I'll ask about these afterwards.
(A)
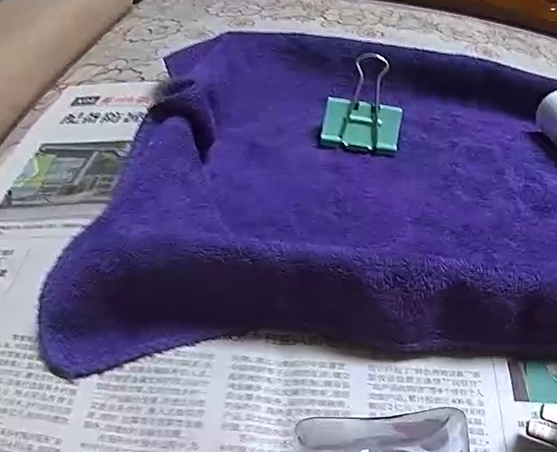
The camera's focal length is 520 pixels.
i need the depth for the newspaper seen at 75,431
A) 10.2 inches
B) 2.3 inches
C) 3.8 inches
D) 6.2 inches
D
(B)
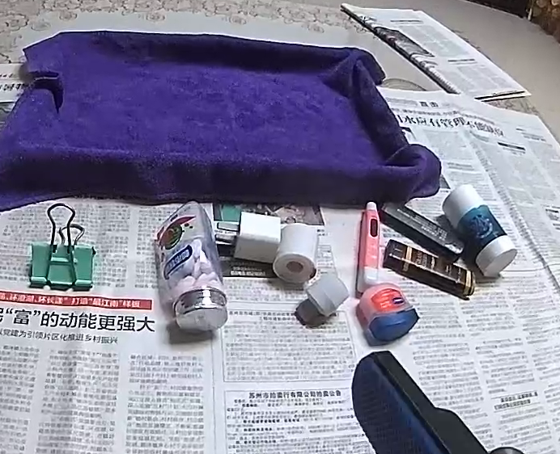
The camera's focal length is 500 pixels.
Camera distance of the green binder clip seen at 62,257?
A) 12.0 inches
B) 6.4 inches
A
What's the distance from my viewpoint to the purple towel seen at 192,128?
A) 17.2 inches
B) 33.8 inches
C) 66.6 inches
A
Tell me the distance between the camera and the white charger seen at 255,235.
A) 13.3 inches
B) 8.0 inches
A
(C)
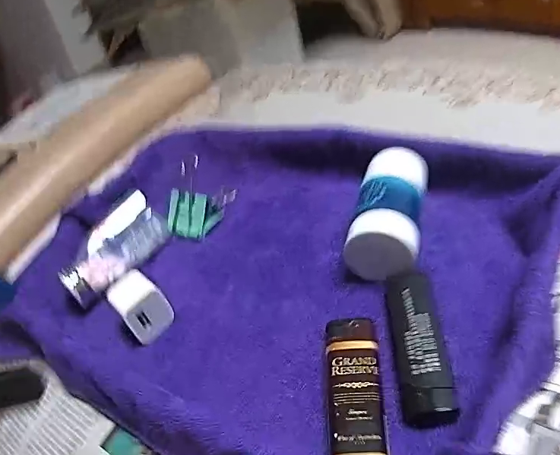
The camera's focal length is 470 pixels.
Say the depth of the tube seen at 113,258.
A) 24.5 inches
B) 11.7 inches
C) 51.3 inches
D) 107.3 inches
B
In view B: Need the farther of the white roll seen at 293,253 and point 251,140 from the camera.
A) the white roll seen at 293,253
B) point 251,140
B
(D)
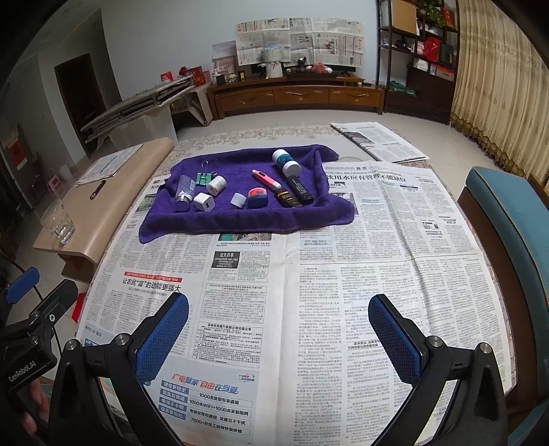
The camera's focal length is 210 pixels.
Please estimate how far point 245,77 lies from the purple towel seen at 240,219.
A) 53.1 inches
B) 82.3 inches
B
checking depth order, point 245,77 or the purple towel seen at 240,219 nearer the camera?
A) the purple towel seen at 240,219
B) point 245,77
A
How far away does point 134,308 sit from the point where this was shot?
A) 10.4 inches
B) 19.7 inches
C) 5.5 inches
A
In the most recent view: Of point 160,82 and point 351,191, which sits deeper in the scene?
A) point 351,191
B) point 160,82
B
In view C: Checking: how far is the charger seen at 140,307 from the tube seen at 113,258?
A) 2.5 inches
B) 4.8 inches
A
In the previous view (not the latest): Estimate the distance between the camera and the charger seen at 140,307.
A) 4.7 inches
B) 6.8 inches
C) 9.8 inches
C
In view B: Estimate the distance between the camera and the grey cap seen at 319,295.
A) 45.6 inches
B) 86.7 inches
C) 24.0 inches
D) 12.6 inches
D
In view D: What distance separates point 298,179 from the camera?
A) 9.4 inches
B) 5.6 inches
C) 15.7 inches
C
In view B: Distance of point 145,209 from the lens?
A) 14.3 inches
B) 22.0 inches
A
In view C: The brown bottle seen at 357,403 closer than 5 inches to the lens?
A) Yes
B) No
B
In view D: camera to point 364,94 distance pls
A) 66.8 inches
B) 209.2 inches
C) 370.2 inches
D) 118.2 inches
A
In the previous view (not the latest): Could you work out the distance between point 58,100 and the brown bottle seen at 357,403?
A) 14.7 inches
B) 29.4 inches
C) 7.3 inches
B
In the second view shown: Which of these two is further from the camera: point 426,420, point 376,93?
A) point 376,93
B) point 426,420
A
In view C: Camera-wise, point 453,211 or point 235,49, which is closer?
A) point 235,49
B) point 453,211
B
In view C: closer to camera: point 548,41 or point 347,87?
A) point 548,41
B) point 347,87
B
